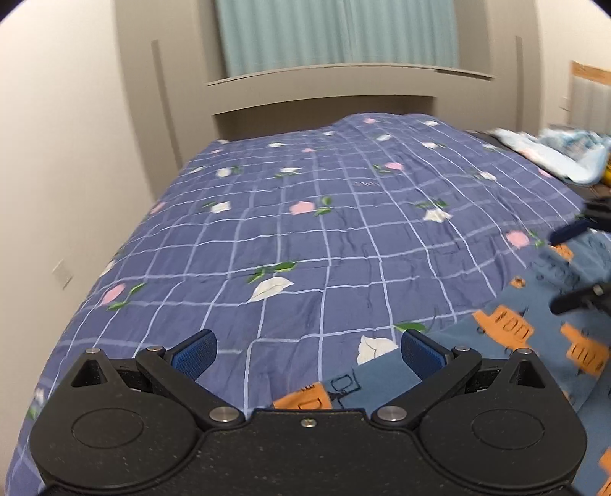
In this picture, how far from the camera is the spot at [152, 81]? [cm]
126.3 cm.
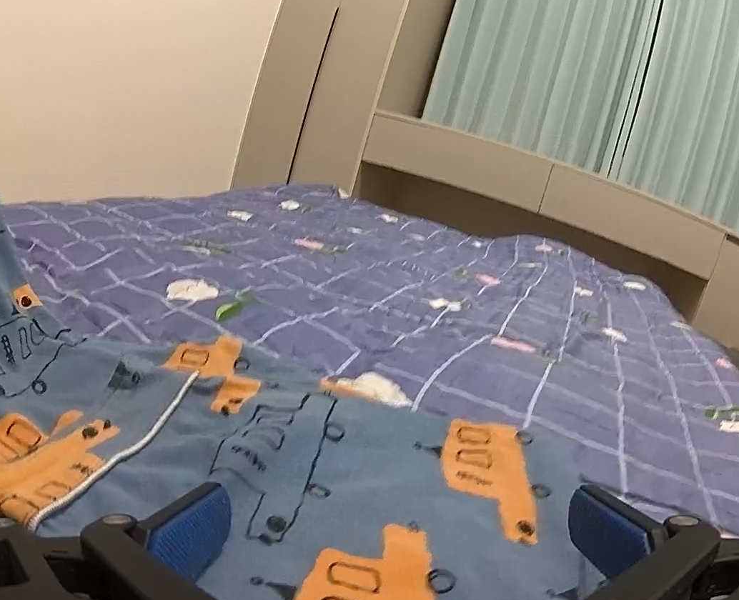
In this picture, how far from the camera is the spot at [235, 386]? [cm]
23.6 cm.
